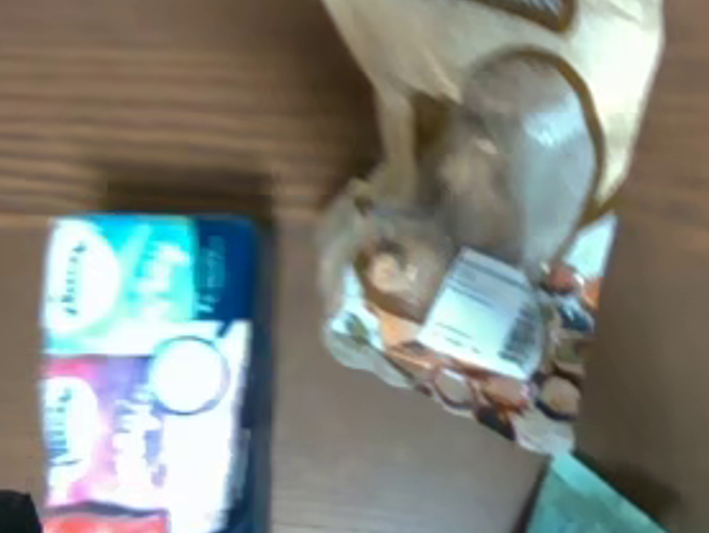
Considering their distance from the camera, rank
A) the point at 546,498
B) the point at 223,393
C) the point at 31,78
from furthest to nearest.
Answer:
the point at 31,78 → the point at 546,498 → the point at 223,393

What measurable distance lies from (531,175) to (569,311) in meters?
0.058

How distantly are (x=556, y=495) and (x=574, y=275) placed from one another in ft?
0.290

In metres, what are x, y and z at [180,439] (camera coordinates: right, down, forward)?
(-0.058, 0.059, 0.294)

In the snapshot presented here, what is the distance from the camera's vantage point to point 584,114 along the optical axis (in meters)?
0.338

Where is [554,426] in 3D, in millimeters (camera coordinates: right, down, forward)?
(81, 64, 329)

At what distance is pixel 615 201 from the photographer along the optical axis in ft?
1.143

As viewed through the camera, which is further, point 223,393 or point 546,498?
point 546,498

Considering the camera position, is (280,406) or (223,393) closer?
(223,393)

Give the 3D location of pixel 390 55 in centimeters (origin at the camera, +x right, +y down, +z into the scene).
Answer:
(1.5, -8.4, 32.8)

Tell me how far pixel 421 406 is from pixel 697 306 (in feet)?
0.413

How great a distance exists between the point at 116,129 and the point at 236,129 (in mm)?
53

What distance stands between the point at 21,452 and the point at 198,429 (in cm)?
10.9

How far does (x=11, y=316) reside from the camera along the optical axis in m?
0.368

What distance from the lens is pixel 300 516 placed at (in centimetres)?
34.8

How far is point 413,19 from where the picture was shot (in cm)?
32.0

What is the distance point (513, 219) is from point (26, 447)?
22.2 centimetres

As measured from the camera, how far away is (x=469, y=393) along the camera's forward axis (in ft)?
1.062

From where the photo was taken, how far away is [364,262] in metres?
0.310

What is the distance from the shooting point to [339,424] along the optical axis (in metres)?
0.351

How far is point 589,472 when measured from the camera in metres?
0.328

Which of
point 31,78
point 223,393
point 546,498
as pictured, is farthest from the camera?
point 31,78

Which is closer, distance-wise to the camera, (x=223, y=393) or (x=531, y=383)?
(x=223, y=393)
